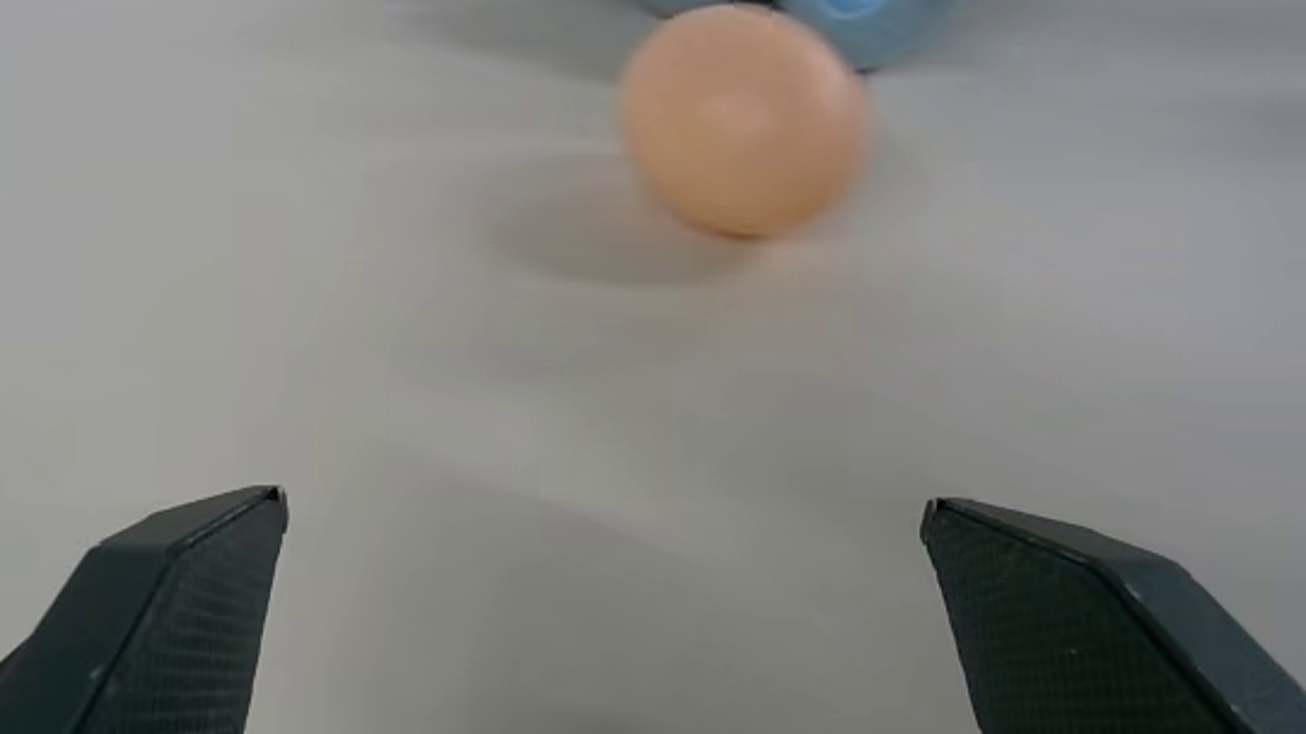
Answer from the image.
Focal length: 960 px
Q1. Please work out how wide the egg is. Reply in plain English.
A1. A gripper closing on the egg needs an opening of about 4.7 cm.

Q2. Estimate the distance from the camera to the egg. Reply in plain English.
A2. The distance from the camera to the egg is 16.8 cm.

